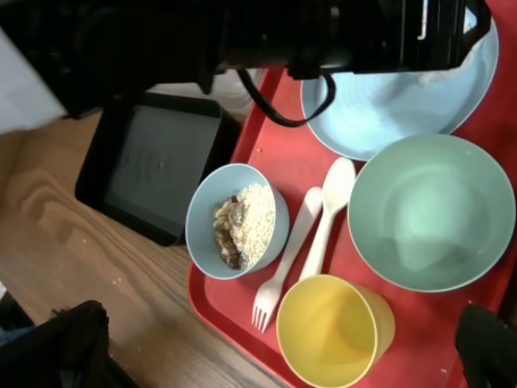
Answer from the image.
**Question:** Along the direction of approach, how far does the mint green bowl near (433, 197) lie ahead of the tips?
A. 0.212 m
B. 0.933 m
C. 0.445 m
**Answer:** A

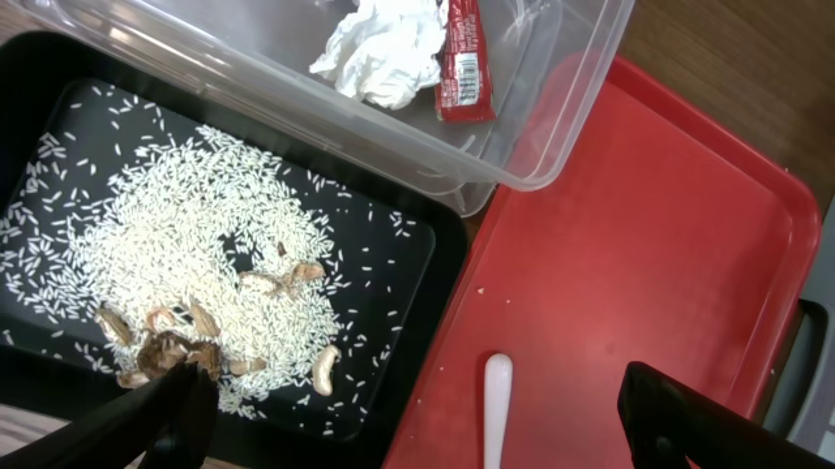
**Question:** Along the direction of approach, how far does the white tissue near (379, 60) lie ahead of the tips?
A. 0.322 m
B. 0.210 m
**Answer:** B

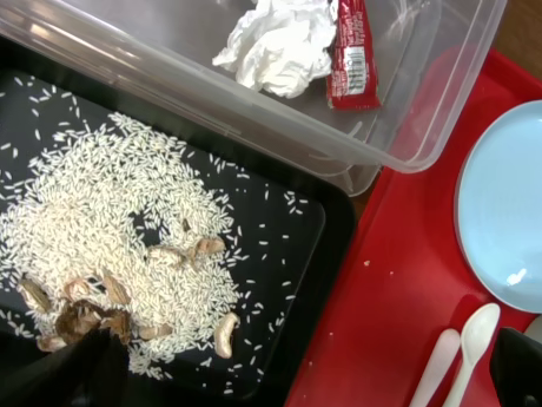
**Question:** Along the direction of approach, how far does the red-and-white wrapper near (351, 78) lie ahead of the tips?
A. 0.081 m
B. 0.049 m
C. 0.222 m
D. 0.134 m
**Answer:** C

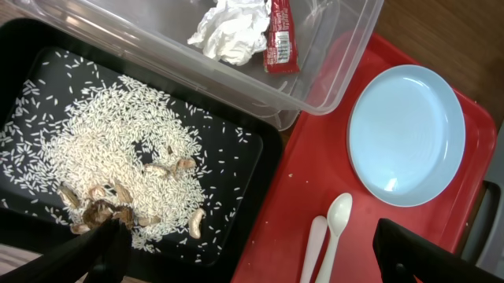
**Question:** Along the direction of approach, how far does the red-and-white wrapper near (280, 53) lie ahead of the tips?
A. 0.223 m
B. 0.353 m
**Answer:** A

